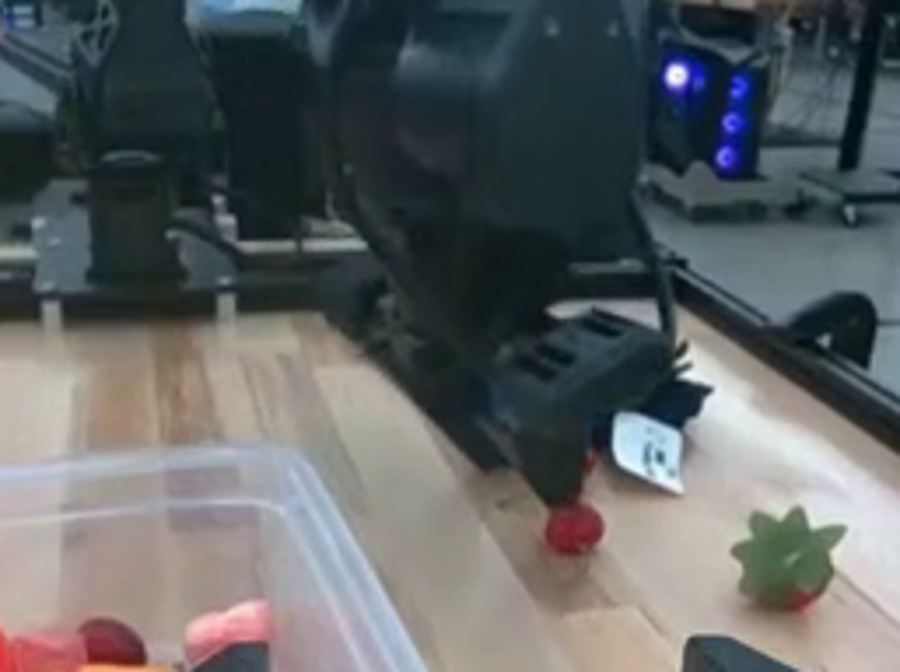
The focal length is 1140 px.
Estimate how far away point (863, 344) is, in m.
0.686
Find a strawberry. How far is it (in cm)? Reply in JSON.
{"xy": [782, 561], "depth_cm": 41.7}
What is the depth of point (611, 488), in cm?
52.0
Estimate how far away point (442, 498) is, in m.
0.506
